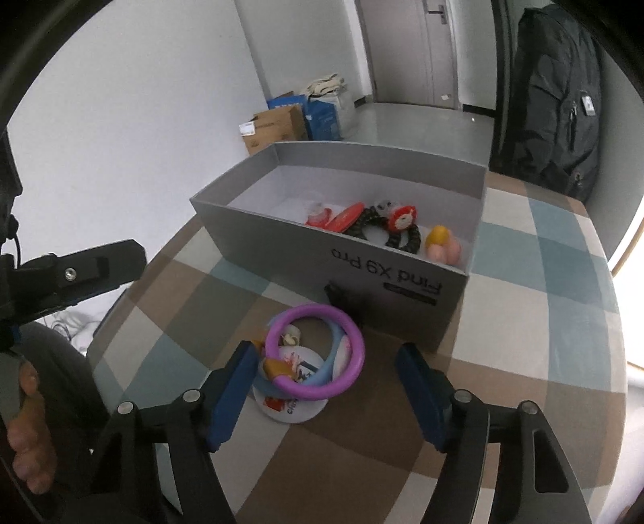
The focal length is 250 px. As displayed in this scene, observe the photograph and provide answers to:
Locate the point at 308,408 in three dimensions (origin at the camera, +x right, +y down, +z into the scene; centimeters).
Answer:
(-1.0, 6.3, 11.1)

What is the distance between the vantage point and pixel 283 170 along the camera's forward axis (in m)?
0.219

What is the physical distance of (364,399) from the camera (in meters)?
0.113

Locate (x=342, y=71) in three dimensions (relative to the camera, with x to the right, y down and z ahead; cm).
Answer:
(11.8, -176.3, 154.5)

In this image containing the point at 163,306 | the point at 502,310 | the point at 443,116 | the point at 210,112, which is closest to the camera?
the point at 502,310

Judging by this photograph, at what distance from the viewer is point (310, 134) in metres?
1.122

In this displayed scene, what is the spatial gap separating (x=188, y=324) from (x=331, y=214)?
0.149 meters

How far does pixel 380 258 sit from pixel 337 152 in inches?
4.92

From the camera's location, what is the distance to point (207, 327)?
0.525 feet

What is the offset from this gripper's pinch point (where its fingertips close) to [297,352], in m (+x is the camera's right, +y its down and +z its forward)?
(-0.018, 0.002, 0.000)

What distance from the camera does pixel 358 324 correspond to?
0.142 m

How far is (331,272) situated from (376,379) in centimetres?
5.9

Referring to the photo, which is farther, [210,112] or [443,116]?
[443,116]

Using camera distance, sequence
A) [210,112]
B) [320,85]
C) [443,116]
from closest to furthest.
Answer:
[210,112] < [320,85] < [443,116]

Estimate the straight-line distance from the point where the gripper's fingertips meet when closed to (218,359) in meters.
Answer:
0.074

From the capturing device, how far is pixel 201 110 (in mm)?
790

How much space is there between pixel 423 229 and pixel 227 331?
158 mm

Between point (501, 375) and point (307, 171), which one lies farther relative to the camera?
point (307, 171)

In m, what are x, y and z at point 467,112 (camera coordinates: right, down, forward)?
(1.290, -1.563, 1.644)

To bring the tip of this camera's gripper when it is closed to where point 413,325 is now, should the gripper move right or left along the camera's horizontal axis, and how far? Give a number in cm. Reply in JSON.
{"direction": "right", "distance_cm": 4.0}

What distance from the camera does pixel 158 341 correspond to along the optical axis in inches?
6.24

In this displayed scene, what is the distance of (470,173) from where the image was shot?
0.127 m

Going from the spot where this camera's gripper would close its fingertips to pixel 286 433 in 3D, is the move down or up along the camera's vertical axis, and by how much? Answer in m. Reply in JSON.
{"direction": "down", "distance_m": 0.041}

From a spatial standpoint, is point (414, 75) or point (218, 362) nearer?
point (218, 362)

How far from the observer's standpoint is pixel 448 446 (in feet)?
0.175

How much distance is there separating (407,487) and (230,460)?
90mm

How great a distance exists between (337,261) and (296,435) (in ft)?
0.288
